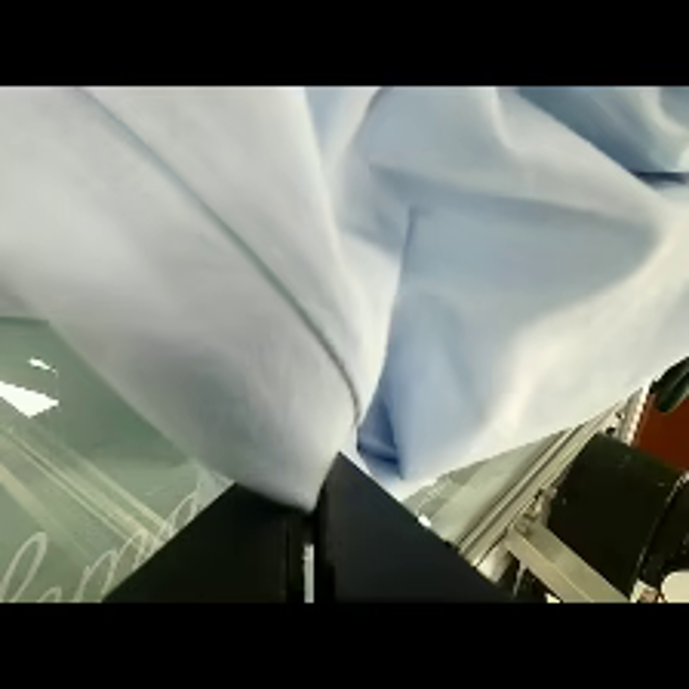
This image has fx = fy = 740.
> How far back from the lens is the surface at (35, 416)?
18.0 centimeters
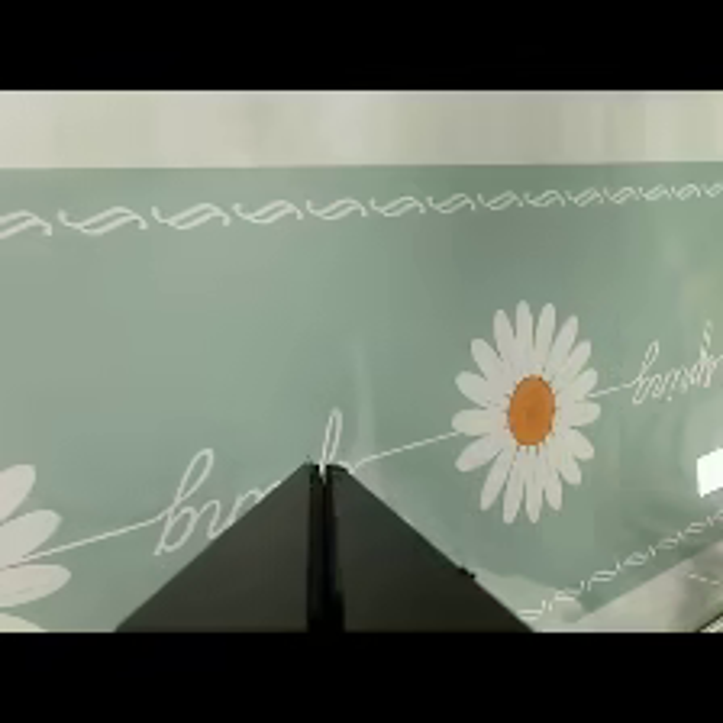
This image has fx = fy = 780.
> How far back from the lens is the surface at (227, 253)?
30.3 centimeters
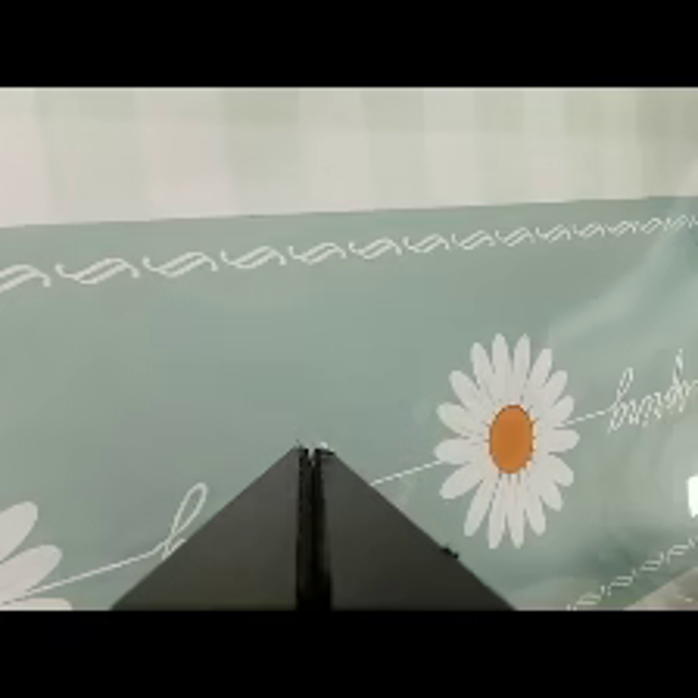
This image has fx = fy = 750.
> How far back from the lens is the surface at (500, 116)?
41.0 centimeters
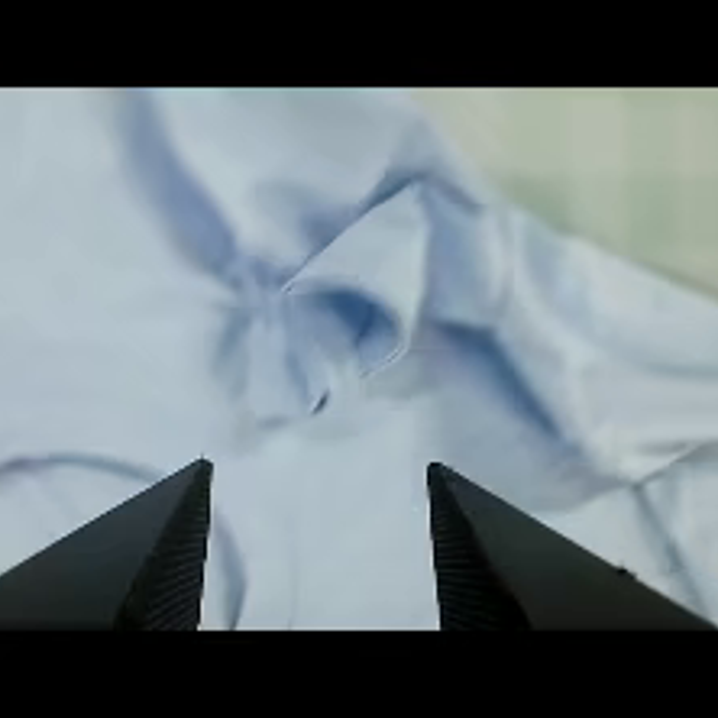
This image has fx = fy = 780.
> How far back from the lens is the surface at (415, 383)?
33.9 centimeters
